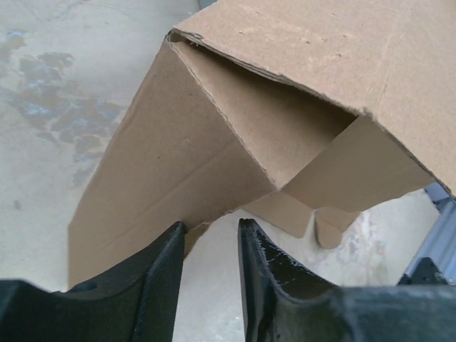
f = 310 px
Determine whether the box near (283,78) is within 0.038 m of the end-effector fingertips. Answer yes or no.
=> no
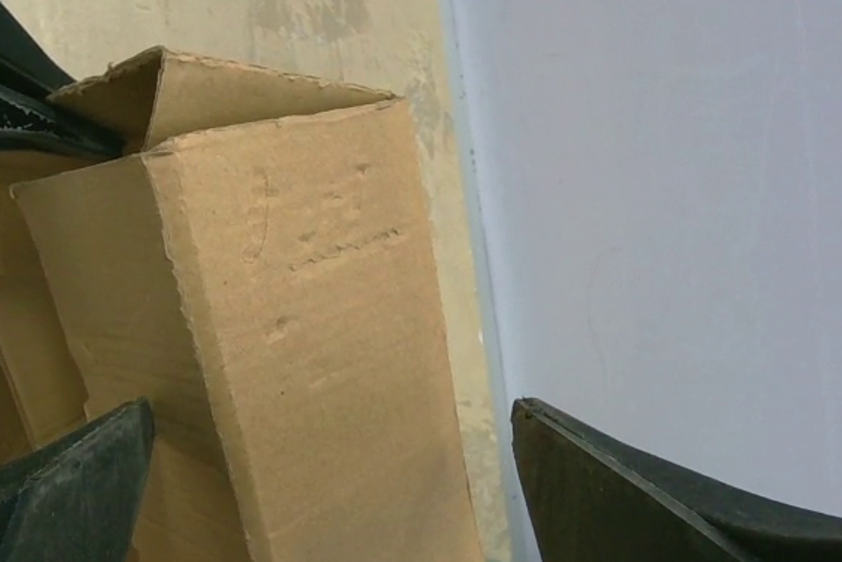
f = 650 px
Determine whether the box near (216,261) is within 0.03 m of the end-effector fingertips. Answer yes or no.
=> no
